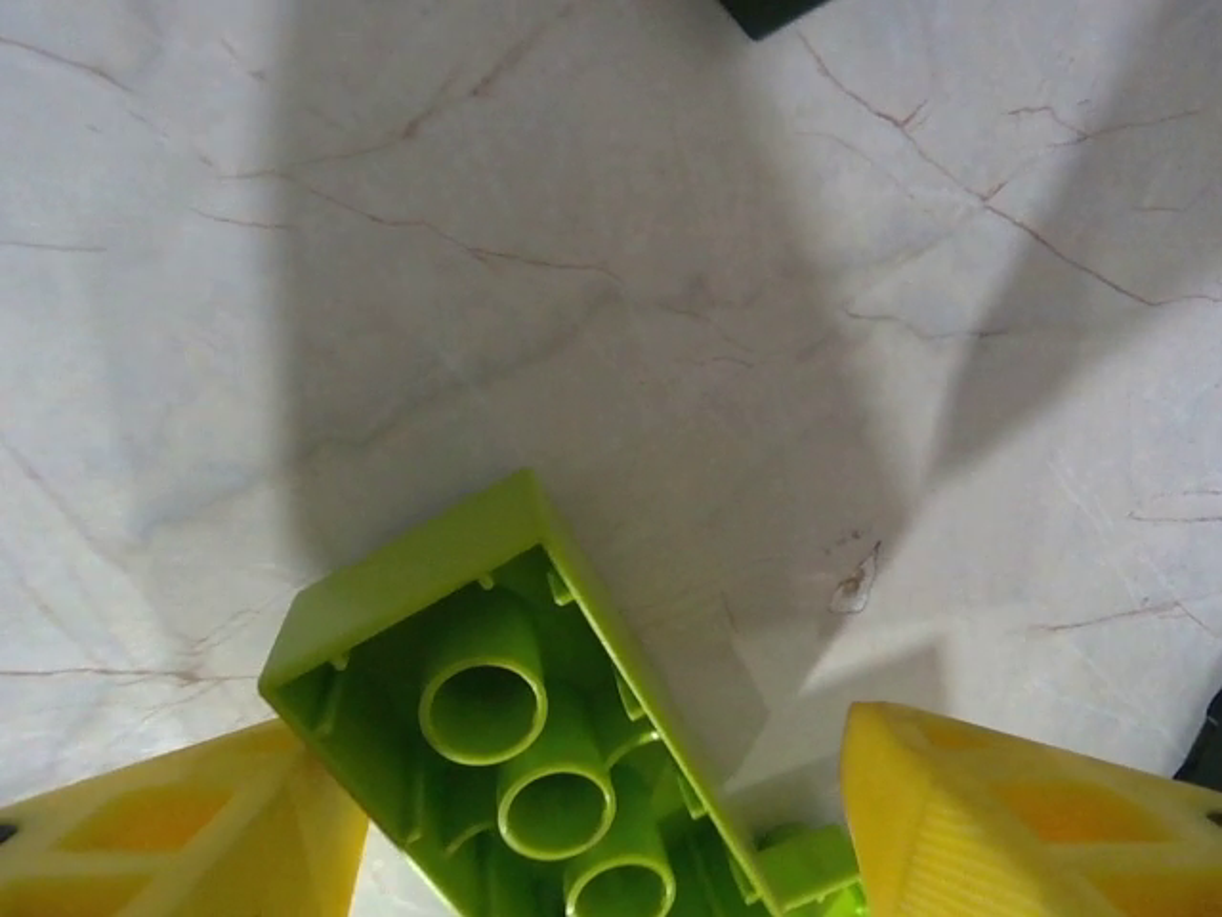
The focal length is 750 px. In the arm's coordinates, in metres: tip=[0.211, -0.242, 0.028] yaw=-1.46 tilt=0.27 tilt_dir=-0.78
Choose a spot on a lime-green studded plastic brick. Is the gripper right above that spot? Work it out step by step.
Lime-green studded plastic brick: at (554, 801)
Where the gripper would land: (606, 744)
Gap right in the image ≈ -0.008 m
Gap up in the image ≈ -0.004 m
Image right, in the arm's axes = (cos(yaw), sin(yaw)) = (cos(-1.46), sin(-1.46)) = (0.111, -0.994)
Image up, in the arm's axes = (-sin(yaw), cos(yaw)) = (0.994, 0.111)
Move = gap right · image right + gap up · image up = -0.008 · (0.111, -0.994) + (-0.004) · (0.994, 0.111) = (-0.005, 0.008) m
Target = tip + move = (0.211, -0.242) + (-0.005, 0.008) = (0.206, -0.234) m
Length of the move = √((-0.005)² + 0.008²) = 0.009 m
Lined up (within 0.02 m)? 0.009 < 0.02, so yes
